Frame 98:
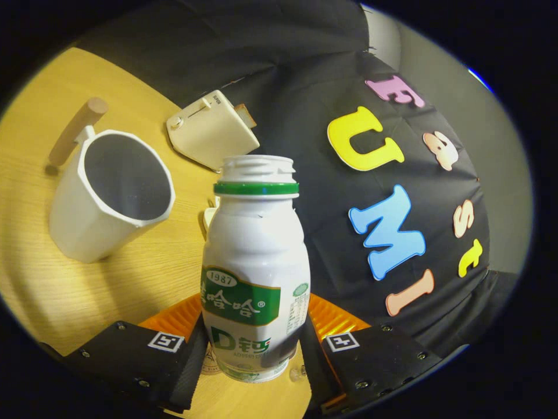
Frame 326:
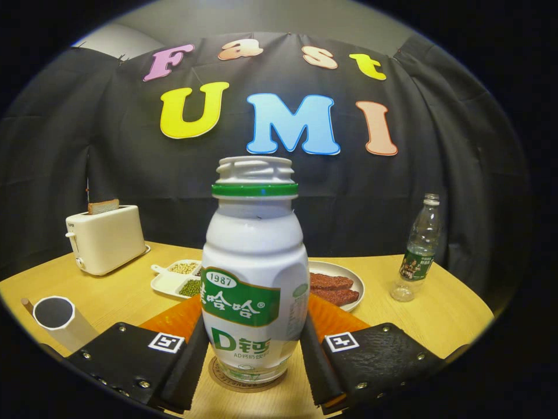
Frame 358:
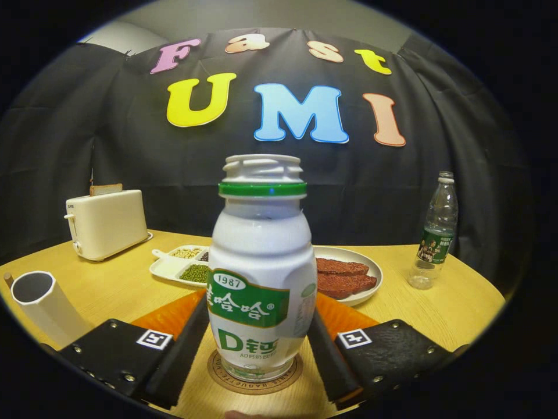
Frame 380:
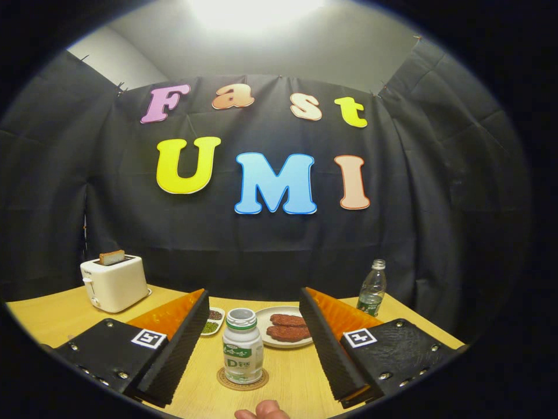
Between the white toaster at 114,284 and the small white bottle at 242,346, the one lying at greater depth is the white toaster.
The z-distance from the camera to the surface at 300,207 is 0.812 m.
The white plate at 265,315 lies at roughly 0.464 m from the camera.
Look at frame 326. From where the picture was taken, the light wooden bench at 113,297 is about 0.234 m away.
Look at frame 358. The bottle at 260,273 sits 0.072 m from the camera.
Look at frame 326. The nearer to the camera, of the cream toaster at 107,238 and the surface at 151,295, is the surface at 151,295.
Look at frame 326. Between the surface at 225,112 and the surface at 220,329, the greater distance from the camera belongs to the surface at 225,112.
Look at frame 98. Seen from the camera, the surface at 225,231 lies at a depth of 0.076 m.
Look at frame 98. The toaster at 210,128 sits 0.375 m from the camera.
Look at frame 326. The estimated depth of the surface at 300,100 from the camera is 0.646 m.
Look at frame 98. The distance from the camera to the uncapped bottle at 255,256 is 0.072 m.
